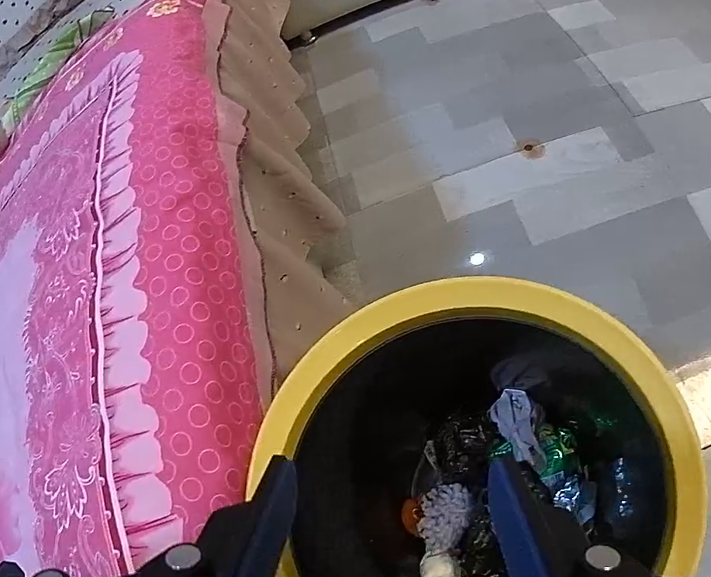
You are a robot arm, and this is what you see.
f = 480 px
Operator: Compare point [657, 293] with point [159, 366]: which one is closer to the camera? Use a full sentence.
Robot: In this photo, of point [657, 293] and point [159, 366], the one closer to the camera is point [159, 366].
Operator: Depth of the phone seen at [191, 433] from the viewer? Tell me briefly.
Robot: I can't see the phone here.
Operator: The bed seen at [81, 305]: more than 700 mm from the lens or not? (yes/no)
Robot: no
Operator: What's the camera depth reading for point [678, 315]? Tell me briefly.
Robot: The image puts point [678, 315] at a depth of 622 mm.
Operator: bin visible? (yes/no)
Robot: yes
Operator: trash visible? (yes/no)
Robot: yes
